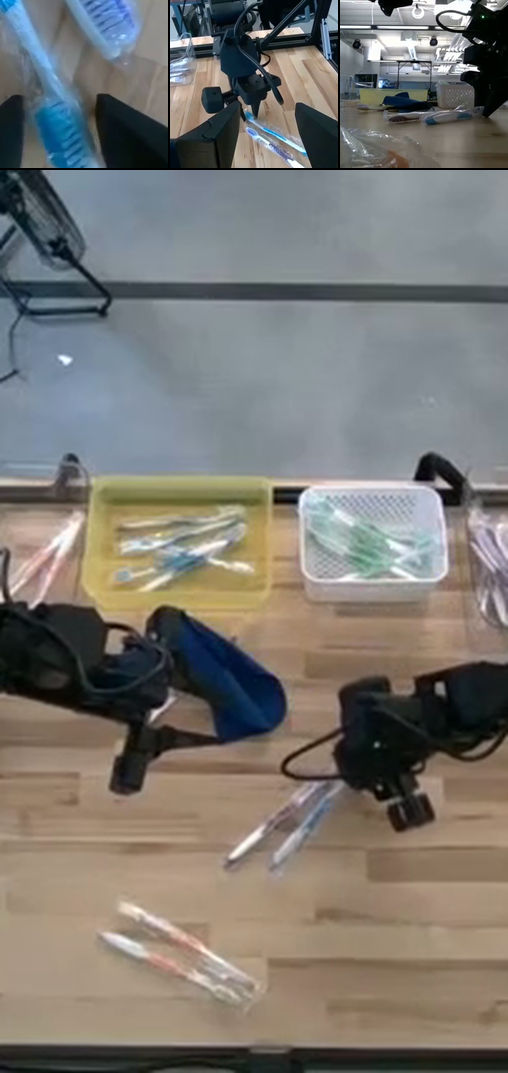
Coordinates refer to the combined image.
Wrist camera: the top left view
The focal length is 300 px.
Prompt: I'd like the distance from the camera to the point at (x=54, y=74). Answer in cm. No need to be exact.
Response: 11 centimeters

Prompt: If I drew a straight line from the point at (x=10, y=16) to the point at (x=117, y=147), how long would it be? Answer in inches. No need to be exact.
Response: 2 inches

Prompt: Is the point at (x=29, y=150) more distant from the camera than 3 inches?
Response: yep

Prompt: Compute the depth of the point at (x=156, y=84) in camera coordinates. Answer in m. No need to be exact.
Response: 0.12 meters

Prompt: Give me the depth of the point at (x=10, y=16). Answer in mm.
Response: 101 millimeters

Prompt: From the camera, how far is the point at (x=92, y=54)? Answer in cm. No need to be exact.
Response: 11 centimeters

